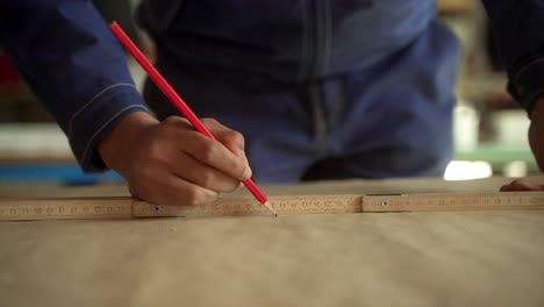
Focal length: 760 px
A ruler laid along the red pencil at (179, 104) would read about 21.5cm.
